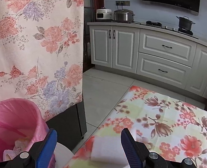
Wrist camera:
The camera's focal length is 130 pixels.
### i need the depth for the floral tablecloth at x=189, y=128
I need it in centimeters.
29.0 cm

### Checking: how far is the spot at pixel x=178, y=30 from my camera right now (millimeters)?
1359 mm

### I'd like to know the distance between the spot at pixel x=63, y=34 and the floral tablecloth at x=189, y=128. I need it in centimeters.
57.5 cm

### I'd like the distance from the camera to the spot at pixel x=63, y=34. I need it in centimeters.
48.5 cm

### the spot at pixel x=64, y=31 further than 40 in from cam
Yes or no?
no

